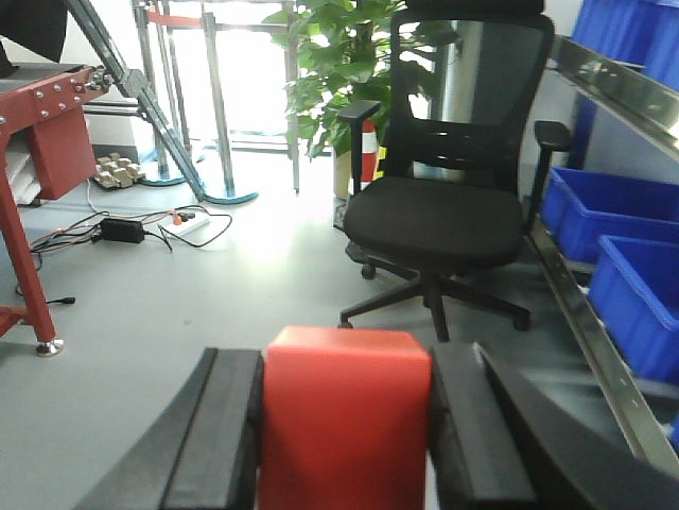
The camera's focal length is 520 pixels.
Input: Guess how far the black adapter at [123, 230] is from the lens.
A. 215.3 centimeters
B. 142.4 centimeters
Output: A
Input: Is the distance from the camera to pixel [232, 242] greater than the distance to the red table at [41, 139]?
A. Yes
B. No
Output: A
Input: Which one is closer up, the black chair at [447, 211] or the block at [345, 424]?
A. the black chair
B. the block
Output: B
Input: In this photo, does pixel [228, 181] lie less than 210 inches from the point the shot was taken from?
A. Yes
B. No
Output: A
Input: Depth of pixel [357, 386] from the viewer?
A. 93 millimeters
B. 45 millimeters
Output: A
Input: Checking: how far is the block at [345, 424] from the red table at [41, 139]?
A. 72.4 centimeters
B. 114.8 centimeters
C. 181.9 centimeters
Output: C
